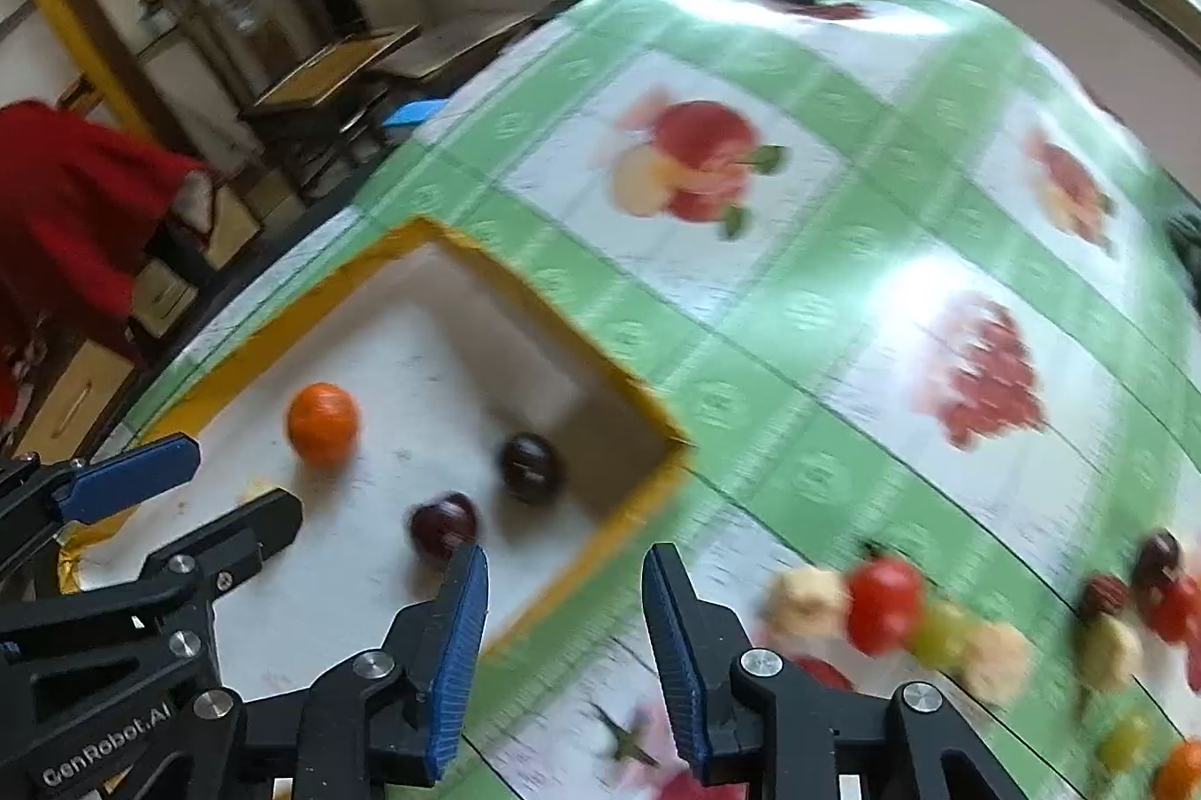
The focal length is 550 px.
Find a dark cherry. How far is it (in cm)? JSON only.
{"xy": [533, 475], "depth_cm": 19.9}
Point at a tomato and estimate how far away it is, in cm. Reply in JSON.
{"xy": [887, 587], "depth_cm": 15.0}
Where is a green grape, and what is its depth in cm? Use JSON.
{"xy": [941, 635], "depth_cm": 14.4}
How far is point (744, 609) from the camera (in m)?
0.181
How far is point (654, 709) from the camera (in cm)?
17.2
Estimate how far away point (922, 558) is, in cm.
17.2
